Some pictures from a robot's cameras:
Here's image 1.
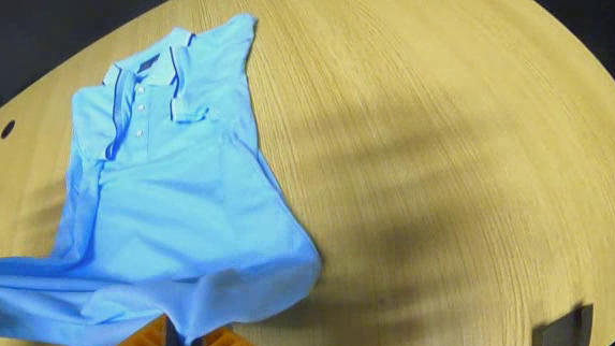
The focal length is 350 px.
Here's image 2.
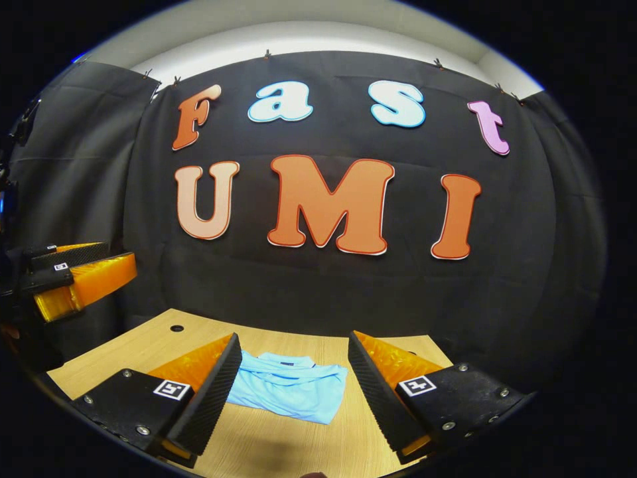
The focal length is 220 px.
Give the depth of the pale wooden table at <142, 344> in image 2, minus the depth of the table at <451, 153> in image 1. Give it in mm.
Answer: 146 millimetres
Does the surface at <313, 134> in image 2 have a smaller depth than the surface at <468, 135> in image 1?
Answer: no
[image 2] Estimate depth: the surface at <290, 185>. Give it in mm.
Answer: about 604 millimetres
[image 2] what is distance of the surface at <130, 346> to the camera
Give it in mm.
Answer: about 365 millimetres
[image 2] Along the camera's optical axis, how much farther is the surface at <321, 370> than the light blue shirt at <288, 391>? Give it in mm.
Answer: about 103 millimetres
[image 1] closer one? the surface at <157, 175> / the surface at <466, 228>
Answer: the surface at <466, 228>
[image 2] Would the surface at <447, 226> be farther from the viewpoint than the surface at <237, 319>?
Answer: no
